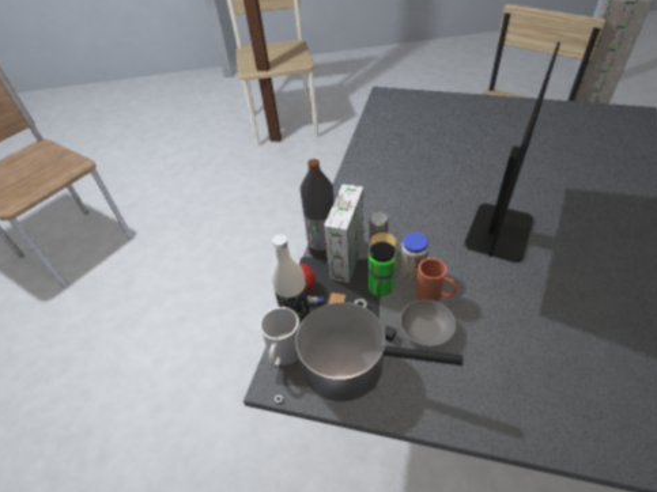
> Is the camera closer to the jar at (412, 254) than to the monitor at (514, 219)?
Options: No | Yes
Yes
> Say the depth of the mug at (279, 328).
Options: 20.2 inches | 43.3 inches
43.3 inches
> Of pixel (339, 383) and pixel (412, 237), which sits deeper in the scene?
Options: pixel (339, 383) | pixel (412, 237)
pixel (412, 237)
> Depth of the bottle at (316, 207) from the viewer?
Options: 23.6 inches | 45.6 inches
45.6 inches
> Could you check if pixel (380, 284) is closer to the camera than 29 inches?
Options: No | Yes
No
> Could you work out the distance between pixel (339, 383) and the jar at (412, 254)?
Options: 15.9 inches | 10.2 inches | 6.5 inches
15.9 inches
